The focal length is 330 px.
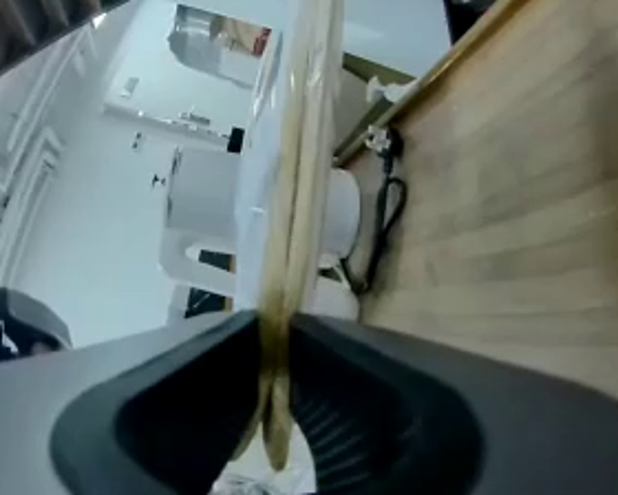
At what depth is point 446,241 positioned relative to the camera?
0.28m

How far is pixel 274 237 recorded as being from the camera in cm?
11.3

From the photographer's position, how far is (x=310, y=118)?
0.11m

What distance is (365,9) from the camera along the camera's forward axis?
23.52 inches

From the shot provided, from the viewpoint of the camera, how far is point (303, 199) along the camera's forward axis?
0.11 metres

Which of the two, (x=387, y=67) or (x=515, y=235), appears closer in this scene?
(x=515, y=235)

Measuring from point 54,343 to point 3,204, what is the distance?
3.34 m

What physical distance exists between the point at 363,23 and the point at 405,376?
715 mm

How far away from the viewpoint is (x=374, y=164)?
420 mm

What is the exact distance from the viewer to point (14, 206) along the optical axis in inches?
91.11

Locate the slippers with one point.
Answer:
[303, 91]

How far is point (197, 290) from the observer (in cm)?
63.6

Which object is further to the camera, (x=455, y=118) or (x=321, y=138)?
(x=455, y=118)

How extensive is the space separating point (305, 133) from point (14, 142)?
3.26 meters

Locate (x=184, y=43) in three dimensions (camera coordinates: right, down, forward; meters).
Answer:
(-0.730, -1.158, 1.603)

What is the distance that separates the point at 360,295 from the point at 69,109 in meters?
3.75

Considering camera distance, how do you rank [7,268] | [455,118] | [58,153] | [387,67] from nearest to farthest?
[455,118], [387,67], [7,268], [58,153]

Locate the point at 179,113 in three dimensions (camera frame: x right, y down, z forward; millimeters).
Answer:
(-1345, -1338, 3091)
